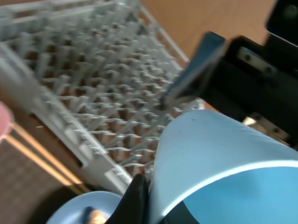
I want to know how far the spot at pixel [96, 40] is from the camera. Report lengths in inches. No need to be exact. 23in
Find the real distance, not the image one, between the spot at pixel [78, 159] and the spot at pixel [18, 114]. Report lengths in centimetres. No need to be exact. 14cm
